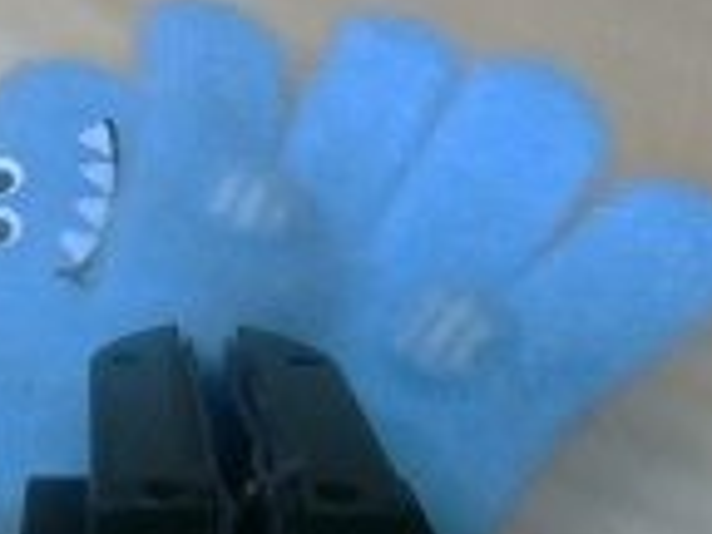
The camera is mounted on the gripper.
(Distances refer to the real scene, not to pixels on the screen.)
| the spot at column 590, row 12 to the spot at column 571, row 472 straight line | 8.0 cm |
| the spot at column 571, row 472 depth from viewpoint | 15.3 cm |
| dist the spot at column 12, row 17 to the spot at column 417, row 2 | 6.7 cm |
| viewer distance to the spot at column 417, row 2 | 19.0 cm |
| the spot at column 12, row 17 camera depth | 17.8 cm |
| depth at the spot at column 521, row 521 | 14.8 cm |
